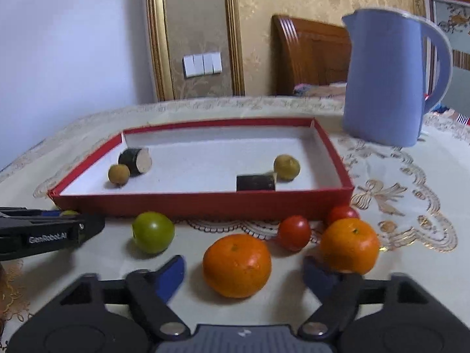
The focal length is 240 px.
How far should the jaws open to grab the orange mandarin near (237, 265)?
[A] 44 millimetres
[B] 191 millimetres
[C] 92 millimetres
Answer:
[A] 44 millimetres
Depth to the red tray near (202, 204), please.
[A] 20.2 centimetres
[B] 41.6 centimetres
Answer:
[A] 20.2 centimetres
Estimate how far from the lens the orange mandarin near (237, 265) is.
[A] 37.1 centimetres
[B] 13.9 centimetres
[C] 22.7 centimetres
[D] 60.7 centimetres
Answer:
[B] 13.9 centimetres
